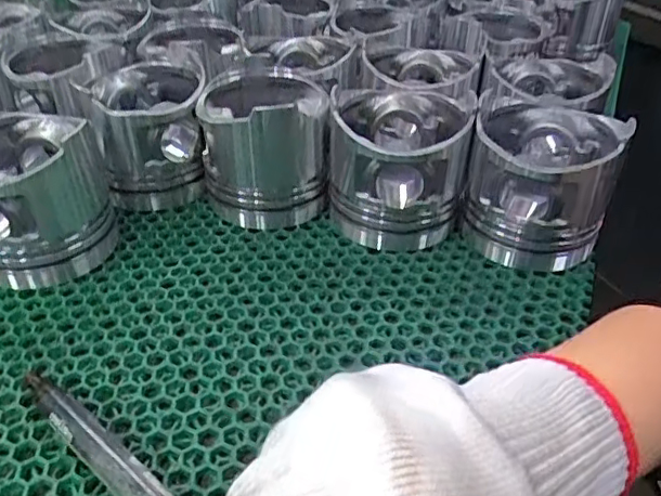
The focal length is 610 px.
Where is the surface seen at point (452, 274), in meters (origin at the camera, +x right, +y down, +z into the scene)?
(0.077, 0.017, 0.385)

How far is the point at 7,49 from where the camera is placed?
449mm

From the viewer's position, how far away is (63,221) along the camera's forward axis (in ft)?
1.236

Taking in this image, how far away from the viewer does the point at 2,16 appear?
1.855 feet

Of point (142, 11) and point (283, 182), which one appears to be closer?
point (283, 182)

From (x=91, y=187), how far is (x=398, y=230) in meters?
0.193

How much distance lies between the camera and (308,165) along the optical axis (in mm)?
409

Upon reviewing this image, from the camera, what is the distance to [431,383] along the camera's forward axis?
19.0cm

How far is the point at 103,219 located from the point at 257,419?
0.593 ft

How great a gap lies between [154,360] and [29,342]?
72mm

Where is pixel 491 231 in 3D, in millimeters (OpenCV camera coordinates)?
(101, -11, 385)

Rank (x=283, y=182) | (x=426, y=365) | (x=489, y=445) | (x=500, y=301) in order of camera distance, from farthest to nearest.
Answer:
(x=283, y=182), (x=500, y=301), (x=426, y=365), (x=489, y=445)

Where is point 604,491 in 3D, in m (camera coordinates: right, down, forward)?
(0.086, 0.077, 0.192)

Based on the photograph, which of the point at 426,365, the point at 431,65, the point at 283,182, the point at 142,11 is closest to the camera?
the point at 426,365

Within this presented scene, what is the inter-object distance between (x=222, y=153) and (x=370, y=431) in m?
0.263

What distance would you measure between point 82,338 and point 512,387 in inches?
9.41

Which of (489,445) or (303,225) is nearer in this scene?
(489,445)

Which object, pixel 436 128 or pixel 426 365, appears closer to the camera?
pixel 426 365

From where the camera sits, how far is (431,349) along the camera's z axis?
0.336 meters

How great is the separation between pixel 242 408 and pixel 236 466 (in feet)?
0.106

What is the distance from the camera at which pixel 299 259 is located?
0.392 m

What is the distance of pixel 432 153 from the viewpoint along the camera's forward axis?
358 mm

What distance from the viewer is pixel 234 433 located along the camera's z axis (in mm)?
292
